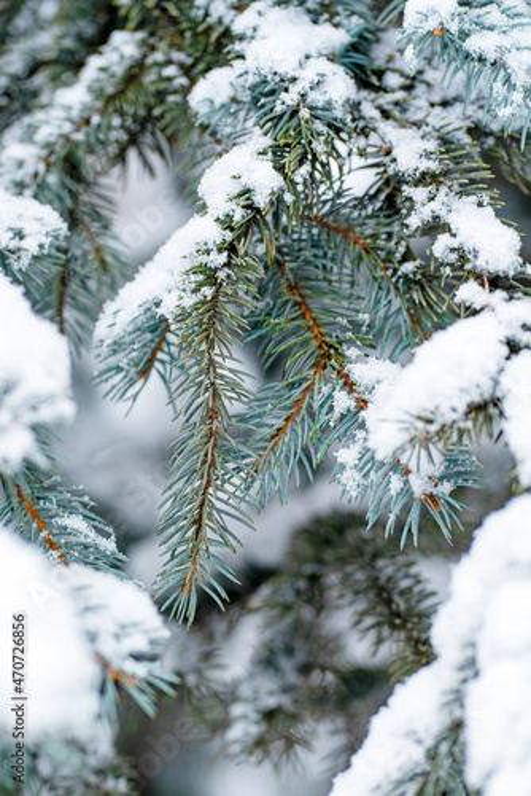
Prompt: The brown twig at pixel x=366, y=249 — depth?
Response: About 27.0 cm from the camera.

